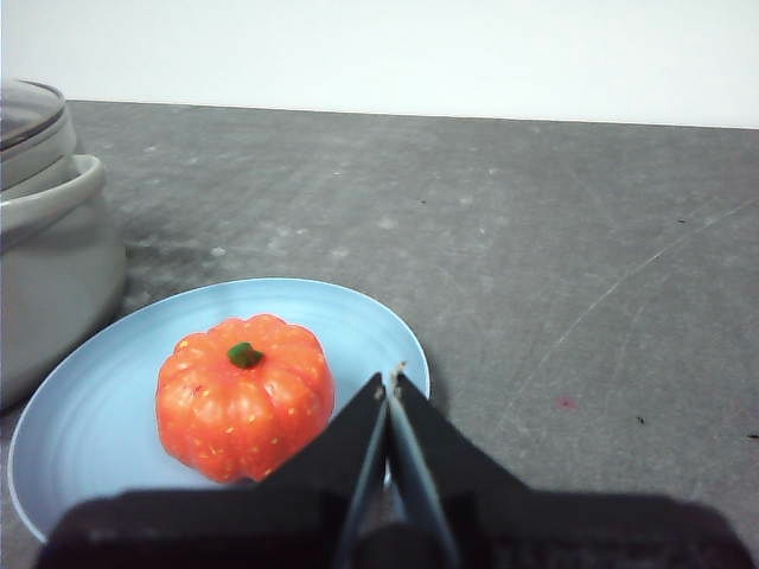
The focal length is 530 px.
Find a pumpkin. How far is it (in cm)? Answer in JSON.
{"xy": [246, 385], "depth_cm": 22.7}
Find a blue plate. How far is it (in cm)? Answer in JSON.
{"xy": [85, 443], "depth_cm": 27.0}
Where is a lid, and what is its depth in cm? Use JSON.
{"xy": [32, 106], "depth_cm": 33.3}
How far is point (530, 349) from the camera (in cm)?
32.7
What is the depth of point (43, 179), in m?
0.271
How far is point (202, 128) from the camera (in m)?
0.729
